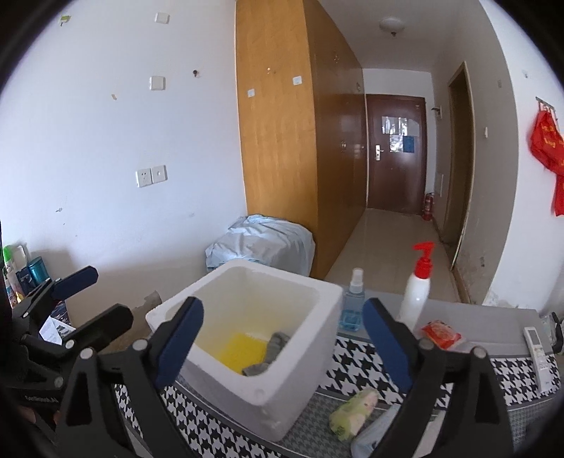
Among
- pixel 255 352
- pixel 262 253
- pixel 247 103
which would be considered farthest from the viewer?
pixel 247 103

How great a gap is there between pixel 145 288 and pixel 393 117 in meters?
3.832

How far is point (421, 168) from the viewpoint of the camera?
2.872 meters

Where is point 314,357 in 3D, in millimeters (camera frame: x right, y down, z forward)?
(34, 123, 201)

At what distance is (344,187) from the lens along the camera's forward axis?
6.506 feet

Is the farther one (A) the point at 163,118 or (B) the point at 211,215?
(B) the point at 211,215

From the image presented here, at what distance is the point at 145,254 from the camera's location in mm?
975

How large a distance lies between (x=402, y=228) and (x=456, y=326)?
109.07 inches

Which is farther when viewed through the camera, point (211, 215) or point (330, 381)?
point (211, 215)

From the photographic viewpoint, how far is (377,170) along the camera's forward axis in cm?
326.3

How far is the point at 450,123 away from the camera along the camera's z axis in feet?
5.620

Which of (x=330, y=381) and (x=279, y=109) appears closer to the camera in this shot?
(x=330, y=381)

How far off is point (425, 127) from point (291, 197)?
114.86 inches

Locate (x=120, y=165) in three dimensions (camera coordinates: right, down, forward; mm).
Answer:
(-764, -351, 764)

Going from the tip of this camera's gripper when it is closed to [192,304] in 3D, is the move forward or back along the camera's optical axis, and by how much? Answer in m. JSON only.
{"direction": "back", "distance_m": 0.030}

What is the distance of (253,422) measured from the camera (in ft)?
0.525

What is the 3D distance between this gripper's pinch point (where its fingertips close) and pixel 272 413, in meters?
0.109

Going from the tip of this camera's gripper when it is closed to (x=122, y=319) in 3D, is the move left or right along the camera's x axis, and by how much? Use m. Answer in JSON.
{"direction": "left", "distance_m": 0.100}

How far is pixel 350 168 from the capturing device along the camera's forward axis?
214.6cm

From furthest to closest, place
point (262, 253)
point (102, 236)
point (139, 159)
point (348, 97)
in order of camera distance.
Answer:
point (348, 97) > point (262, 253) > point (139, 159) > point (102, 236)

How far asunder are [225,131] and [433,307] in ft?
4.866

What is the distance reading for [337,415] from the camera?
19.8 cm

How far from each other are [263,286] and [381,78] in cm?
391.0

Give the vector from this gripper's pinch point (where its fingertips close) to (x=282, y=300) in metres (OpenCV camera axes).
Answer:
(-0.001, 0.049, 0.166)

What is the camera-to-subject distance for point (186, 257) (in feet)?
4.047

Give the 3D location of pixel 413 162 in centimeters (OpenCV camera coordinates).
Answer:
(214.1, -126.9, 290.1)

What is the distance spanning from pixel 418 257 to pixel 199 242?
82.44 inches
